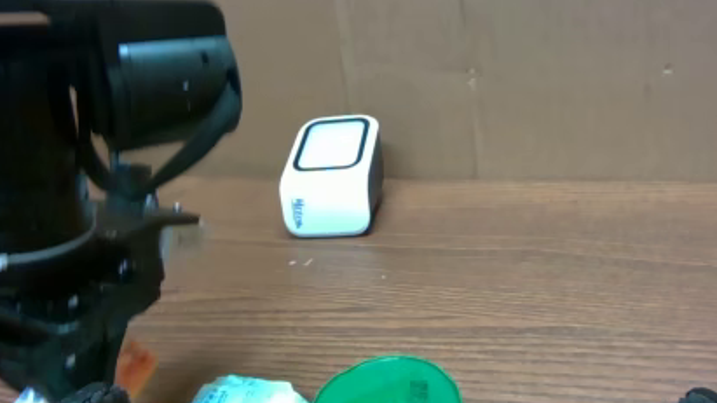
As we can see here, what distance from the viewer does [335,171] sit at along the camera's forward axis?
0.555 metres

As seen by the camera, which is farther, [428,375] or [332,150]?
[332,150]

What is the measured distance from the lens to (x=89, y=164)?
269 millimetres

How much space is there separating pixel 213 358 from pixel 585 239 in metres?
0.321

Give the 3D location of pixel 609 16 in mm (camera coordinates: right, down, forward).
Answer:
(237, -175, 516)

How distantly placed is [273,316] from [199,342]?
5.8 centimetres

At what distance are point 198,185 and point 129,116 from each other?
1.752 ft

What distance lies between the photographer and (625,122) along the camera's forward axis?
55.2 cm

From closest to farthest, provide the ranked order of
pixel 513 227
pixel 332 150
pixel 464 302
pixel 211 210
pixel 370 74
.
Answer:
pixel 464 302, pixel 513 227, pixel 332 150, pixel 370 74, pixel 211 210

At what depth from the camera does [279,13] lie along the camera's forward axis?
659 millimetres

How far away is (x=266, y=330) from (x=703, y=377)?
30.3 centimetres

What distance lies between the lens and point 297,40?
26.16 inches

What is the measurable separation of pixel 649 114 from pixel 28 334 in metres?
0.536

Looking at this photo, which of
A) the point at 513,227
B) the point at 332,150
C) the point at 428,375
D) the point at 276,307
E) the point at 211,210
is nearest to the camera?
the point at 428,375

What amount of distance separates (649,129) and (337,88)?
1.132 feet

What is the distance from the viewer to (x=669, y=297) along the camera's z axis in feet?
1.290

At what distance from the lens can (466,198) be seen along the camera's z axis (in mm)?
603

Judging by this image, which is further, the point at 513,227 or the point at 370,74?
the point at 370,74

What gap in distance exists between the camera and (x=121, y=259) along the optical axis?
0.297m

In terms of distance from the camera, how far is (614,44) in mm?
525

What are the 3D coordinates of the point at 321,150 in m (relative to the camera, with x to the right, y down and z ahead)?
(-0.036, -0.051, 0.584)

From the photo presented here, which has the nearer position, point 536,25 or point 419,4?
point 536,25

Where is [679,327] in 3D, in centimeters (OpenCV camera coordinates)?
(21.7, 8.5, 36.3)
